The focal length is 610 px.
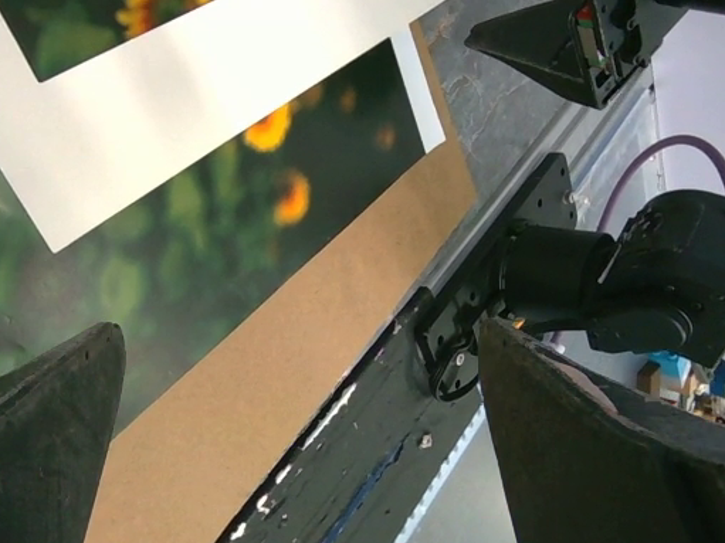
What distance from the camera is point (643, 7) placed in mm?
264

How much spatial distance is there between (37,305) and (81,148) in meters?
0.055

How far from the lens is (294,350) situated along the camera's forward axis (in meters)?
0.293

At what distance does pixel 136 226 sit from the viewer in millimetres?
220

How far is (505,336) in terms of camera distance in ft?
0.437

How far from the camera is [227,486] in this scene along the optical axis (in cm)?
27.4

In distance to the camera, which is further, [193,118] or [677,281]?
[677,281]

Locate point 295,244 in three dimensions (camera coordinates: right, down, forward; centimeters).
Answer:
(-3.1, -1.3, 28.3)

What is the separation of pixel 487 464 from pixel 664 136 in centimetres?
39.9

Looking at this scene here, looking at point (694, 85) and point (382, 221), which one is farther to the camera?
point (694, 85)

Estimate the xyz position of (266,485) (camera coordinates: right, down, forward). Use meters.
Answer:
(-0.047, 0.103, 0.294)

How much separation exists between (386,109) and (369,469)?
0.656ft

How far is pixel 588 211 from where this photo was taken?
52.9 cm

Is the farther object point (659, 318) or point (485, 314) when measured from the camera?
point (485, 314)

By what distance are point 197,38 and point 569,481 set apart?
201mm

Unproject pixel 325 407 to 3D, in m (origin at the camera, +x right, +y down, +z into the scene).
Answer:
(-0.020, 0.071, 0.320)

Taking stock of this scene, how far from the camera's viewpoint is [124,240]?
0.218 m

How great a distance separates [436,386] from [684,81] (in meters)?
0.421

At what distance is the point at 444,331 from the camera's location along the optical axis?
0.376 m

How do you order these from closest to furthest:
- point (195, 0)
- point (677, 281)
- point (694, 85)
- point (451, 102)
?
point (195, 0) → point (677, 281) → point (451, 102) → point (694, 85)

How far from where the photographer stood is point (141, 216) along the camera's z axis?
0.725 ft

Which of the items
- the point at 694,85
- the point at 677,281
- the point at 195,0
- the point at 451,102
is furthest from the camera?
the point at 694,85

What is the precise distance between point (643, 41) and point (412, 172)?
0.124m
